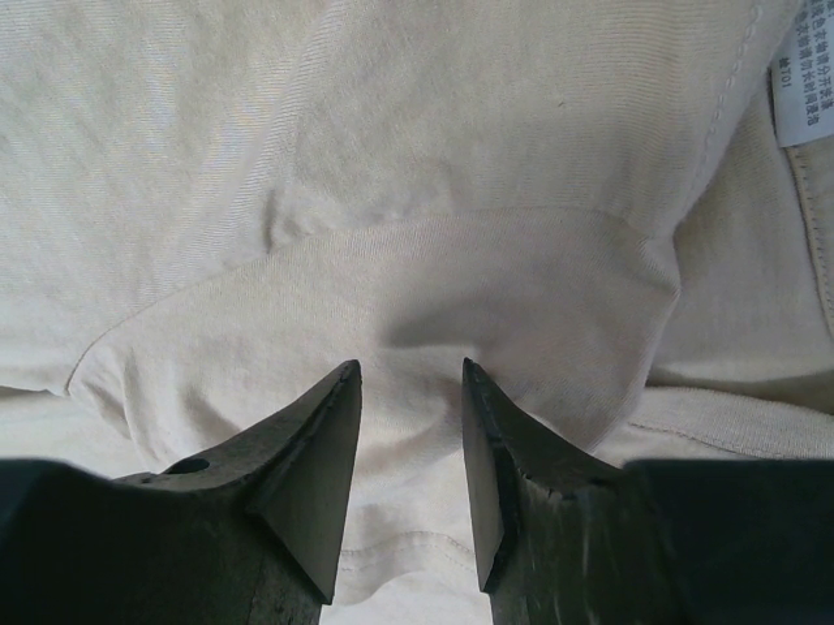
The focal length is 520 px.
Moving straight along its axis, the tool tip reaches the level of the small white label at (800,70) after 2.4 centimeters.
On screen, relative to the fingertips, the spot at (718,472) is lower.
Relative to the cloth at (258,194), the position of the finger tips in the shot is lower.
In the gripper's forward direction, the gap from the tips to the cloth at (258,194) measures 3.7 centimeters.
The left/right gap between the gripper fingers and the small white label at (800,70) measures 8.2 centimeters right.
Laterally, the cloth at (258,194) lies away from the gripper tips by 4.3 centimeters left.
